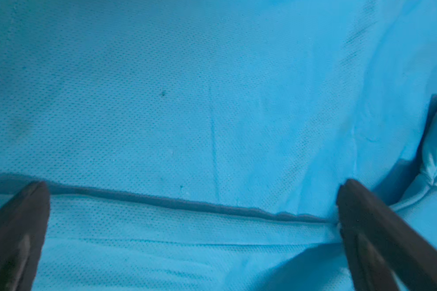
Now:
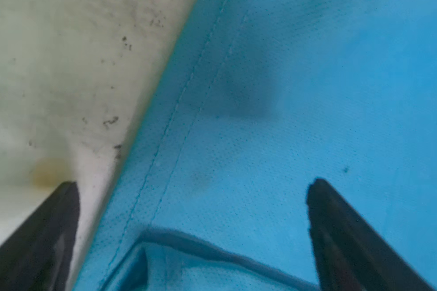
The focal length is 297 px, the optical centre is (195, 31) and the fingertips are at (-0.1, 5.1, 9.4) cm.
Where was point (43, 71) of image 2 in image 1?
out of view
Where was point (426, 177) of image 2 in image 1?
[234, 87]
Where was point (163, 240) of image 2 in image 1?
out of view
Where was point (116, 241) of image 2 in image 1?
out of view
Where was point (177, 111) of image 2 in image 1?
out of view
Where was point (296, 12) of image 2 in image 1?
out of view
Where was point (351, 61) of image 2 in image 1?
[137, 4]
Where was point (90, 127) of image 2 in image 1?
out of view
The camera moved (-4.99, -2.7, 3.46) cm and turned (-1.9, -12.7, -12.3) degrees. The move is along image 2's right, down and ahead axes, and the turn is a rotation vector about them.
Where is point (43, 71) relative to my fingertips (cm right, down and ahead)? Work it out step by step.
Match in image 1: out of view, so can't triangulate
Depth ≈ 9.4 cm
Right of the camera = (x − centre x) × depth ÷ focal length = (43 − 195) × 9.4 ÷ 297 = -4.8 cm
Down from the camera = (y − centre y) × depth ÷ focal length = (71 − 31) × 9.4 ÷ 297 = 1.3 cm
Offset = (right, down, depth) − fingertips = (-4.8, 1.3, 9.4) − (-0.1, 5.1, 9.4) = (-4.7, -3.8, 0.0) cm
Would closing now pinch that exact spot? no
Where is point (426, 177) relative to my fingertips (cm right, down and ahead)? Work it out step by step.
Match in image 1: (234, 87)
Lens distortion: small
Without the rotation = (234, 87) rotated by (1.9, 12.7, 12.3) degrees = (290, 94)
Parallax in x = 290 − 426 = -136 px
Pixels from centre = 290 − 195 = 95 px
Depth = (focal length × move right − pixels from centre × move ahead) ÷ parallax = (297 × (-4.99) − 95 × 3.46) ÷ (-136) = (-1482.03 − 328.7) ÷ (-136) = -1810.73 ÷ (-136) = 13.3 cm
Right of the camera ≈ 10.4 cm
Down from the camera ≈ 6.2 cm
Offset = (right, down, depth) − fingertips = (10.4, 6.2, 13.3) − (-0.1, 5.1, 9.4) = (10.5, 1.1, 3.9) cm
Would closing now pinch that exact spot? no
